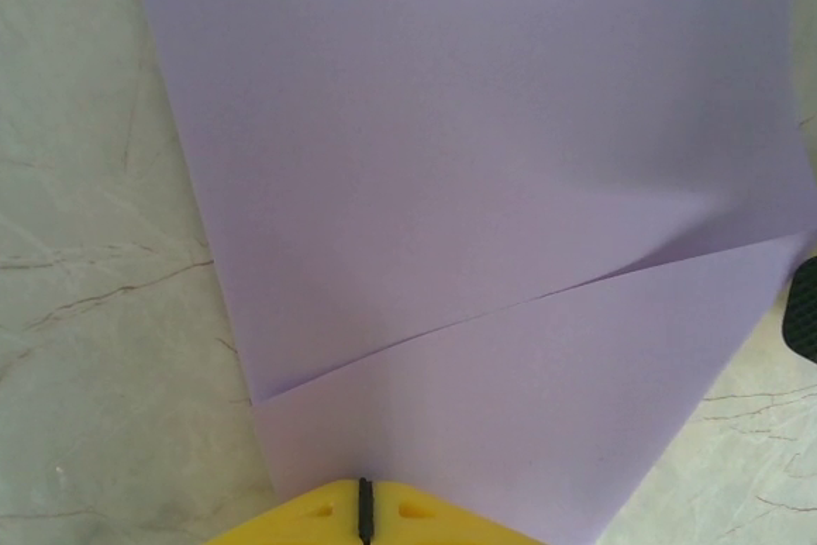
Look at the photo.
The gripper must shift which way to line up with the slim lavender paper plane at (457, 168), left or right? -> right
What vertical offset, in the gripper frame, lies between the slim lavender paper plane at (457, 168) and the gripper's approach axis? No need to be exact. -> up: 0.05 m
